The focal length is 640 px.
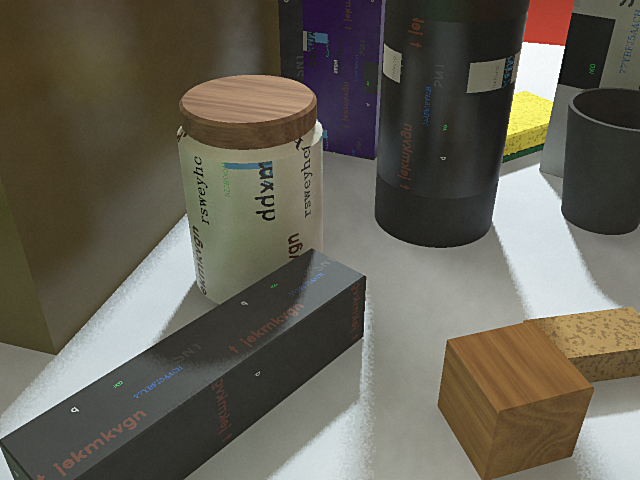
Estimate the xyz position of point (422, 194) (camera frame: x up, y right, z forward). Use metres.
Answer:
(0.031, 0.069, 0.428)

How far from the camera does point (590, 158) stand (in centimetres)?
43.4

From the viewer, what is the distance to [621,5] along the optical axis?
17.69 inches

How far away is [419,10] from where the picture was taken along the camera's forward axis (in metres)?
0.369

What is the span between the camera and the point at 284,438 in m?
0.312

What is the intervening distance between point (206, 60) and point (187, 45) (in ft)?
0.107

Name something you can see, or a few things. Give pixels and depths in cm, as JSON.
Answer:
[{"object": "jar", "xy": [250, 178], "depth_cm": 33.3}, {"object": "box", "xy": [598, 341], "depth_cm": 33.8}]

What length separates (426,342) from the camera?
368 mm

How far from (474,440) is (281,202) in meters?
0.155

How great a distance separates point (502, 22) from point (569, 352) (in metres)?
0.189

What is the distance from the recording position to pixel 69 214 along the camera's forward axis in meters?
0.351

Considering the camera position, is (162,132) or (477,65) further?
(162,132)

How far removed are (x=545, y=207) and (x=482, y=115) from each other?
0.133m

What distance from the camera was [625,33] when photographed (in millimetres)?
456

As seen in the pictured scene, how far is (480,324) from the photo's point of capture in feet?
1.251

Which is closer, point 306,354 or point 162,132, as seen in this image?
point 306,354

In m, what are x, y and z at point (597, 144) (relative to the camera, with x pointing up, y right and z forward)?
(0.064, 0.185, 0.425)

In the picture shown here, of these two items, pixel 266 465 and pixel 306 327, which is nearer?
pixel 266 465
